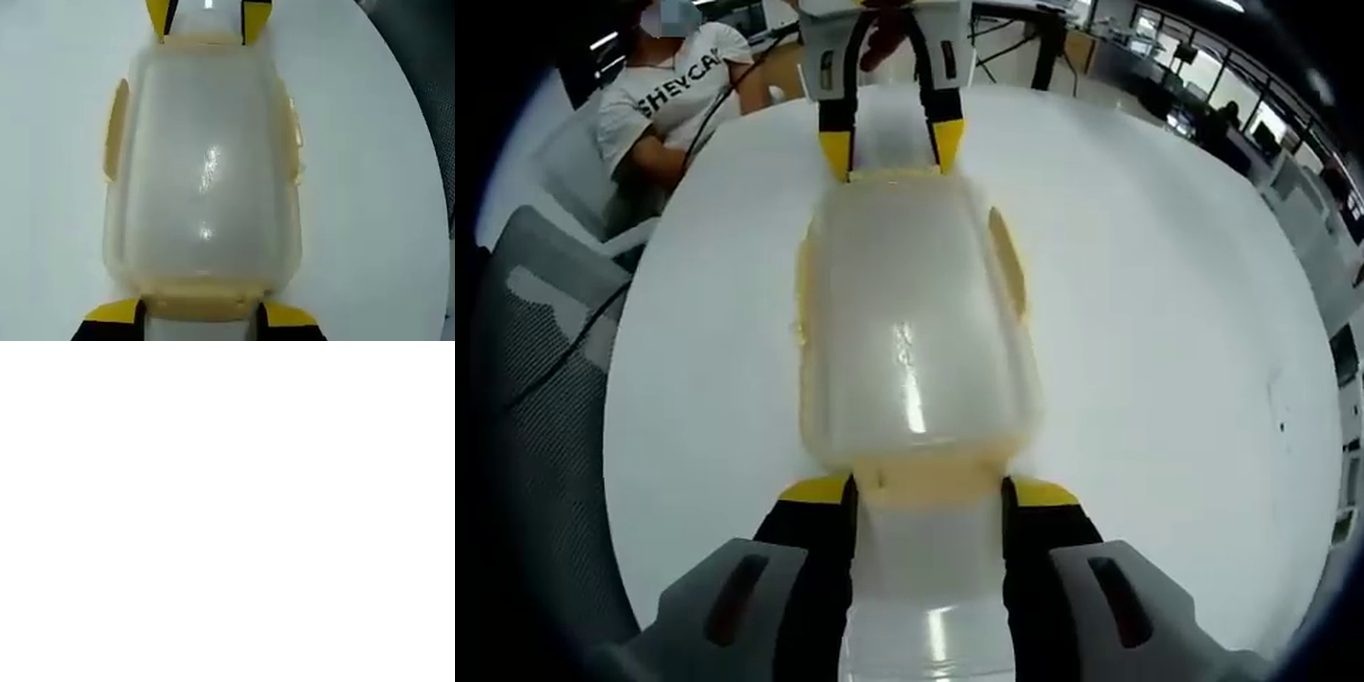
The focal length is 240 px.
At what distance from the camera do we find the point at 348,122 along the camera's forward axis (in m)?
0.173

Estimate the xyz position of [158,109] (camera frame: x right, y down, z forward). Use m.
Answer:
(-0.045, -0.042, 0.151)

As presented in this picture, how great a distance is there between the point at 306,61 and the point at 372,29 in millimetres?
180

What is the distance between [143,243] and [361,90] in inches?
8.66

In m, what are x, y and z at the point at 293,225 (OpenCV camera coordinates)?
(0.041, 0.032, 0.136)

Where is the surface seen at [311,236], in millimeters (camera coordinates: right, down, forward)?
(53, 40, 139)

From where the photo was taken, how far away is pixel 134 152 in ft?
0.452

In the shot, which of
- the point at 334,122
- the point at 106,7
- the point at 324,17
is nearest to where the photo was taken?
the point at 334,122

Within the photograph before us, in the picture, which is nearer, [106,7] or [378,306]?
[378,306]

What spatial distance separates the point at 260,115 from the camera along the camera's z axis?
0.156 m

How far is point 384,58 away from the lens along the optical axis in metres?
0.220

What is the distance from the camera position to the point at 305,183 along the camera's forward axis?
0.492 feet

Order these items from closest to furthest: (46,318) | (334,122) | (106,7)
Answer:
(46,318) < (334,122) < (106,7)

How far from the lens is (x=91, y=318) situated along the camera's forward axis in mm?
72

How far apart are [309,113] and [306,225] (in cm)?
8.4

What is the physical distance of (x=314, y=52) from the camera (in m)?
0.199

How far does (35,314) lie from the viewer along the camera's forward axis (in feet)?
0.323

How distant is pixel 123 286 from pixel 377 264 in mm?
170

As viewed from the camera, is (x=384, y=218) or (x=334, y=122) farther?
(x=334, y=122)

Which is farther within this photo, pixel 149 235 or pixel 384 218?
pixel 384 218

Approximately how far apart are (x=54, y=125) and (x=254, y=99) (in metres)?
0.153

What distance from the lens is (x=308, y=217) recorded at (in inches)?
5.62

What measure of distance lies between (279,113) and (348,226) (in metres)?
0.091
